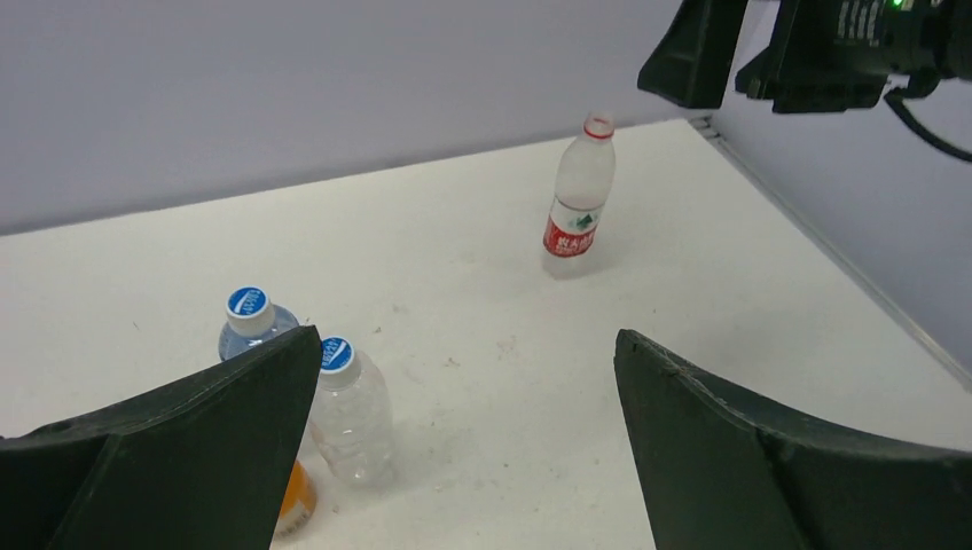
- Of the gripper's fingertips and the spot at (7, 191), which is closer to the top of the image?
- The spot at (7, 191) is closer to the top edge than the gripper's fingertips.
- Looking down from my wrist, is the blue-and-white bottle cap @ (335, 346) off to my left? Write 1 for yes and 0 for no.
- 1
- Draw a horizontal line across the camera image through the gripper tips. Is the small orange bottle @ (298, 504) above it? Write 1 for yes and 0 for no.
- 0.
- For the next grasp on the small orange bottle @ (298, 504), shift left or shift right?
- Measured against the claw, the small orange bottle @ (298, 504) lies left.
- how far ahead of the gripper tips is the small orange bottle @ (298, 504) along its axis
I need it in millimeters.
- The fingertips would draw even with the small orange bottle @ (298, 504) after a forward move of 34 millimeters.
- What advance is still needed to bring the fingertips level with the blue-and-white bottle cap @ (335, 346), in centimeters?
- The blue-and-white bottle cap @ (335, 346) lies ahead of the gripper tips, along the gripper axis, by 9.1 centimeters.
